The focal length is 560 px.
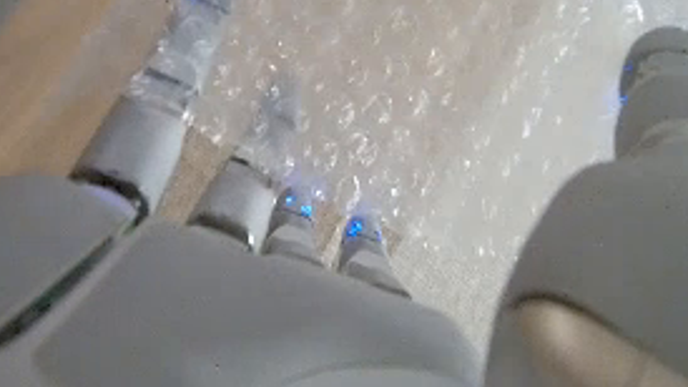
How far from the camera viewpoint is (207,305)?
6.4 centimetres

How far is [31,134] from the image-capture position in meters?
0.308

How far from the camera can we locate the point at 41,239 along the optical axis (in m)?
0.067

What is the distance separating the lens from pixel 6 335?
57 mm

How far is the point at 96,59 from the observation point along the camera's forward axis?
1.063ft

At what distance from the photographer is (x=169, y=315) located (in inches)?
2.45

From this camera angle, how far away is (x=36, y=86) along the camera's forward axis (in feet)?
0.906
